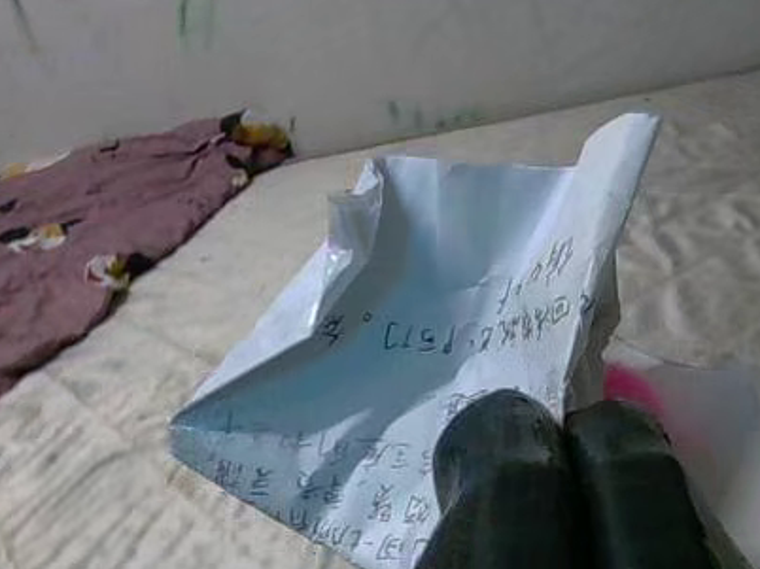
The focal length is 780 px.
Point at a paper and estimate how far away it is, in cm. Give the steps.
Location: (456, 282)
Endpoints: (299, 530), (555, 169)
Span in the image = sqrt((555 - 299)**2 + (530 - 169)**2) = 443 px
Real span ~ 7.9 cm
Depth = focal length * real span / span in the image = 780 * 7.9 / 443 = 13.9 cm
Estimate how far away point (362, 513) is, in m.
0.14
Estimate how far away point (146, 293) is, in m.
0.85
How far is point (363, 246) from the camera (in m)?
0.14
